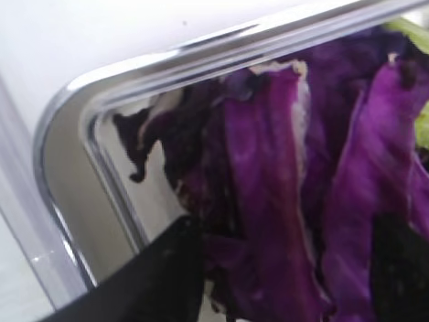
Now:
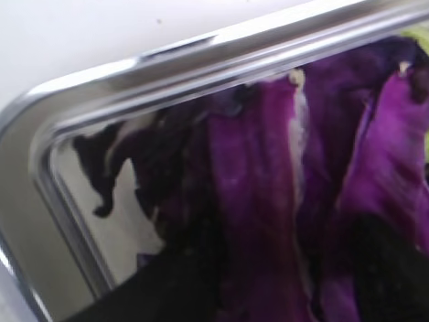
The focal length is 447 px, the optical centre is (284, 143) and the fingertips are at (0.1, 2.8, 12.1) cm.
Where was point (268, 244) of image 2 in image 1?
[276, 215]
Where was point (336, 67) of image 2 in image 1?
[336, 59]
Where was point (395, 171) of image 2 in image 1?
[387, 151]
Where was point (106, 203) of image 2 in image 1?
[140, 172]
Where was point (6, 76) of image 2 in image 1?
[56, 68]
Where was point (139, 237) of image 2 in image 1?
[166, 205]
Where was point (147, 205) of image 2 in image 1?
[172, 178]
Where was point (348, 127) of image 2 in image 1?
[347, 112]
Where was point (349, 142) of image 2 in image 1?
[346, 124]
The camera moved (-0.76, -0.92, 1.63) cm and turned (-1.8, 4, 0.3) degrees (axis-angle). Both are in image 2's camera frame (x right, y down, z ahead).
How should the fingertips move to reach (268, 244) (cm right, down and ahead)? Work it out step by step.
Match in image 1: (276, 215)
Lens distortion: small
With the camera's turn undone = (276, 215) rotated by (1.8, -4, -0.3) degrees = (245, 201)
Shift in y = 201 - 244 = -43 px
Pixels from centre = 201 - 143 = 58 px
Depth = (focal length * move down - pixels from centre * move ahead) / shift = (447 * (-0.92) - 58 * 1.63) / (-43) = (-411.24 - 94.54) / (-43) = -505.78 / (-43) = 11.8 cm
Right of the camera = (x - centre x) * depth / focal length = (268 - 284) * 11.8 / 447 = -0.4 cm
Down from the camera = (y - centre y) * depth / focal length = (244 - 143) * 11.8 / 447 = 2.7 cm
From the fingertips = (right, down, depth) - fingertips = (-0.4, 2.7, 11.8) - (0.1, 2.8, 12.1) = (-0.5, -0.1, -0.3) cm
If I closed now, would that point be between the fingertips? yes
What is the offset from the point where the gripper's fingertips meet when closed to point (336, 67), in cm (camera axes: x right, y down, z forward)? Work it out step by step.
Match in image 1: (336, 59)
Lens distortion: small
With the camera's turn undone = (336, 59) rotated by (1.8, -4, -0.3) degrees = (304, 45)
Shift in x = 304 - 336 = -32 px
Pixels from centre = 304 - 284 = 20 px
Depth = (focal length * move right - pixels from centre * move ahead) / shift = (447 * (-0.76) - 20 * 1.63) / (-32) = (-339.72 - 32.6) / (-32) = -372.32 / (-32) = 11.6 cm
Right of the camera = (x - centre x) * depth / focal length = (336 - 284) * 11.6 / 447 = 1.3 cm
Down from the camera = (y - centre y) * depth / focal length = (67 - 143) * 11.6 / 447 = -2.0 cm
From the fingertips = (right, down, depth) - fingertips = (1.3, -2.0, 11.6) - (0.1, 2.8, 12.1) = (1.2, -4.8, -0.5) cm
If I closed now, would that point be between the fingertips? no
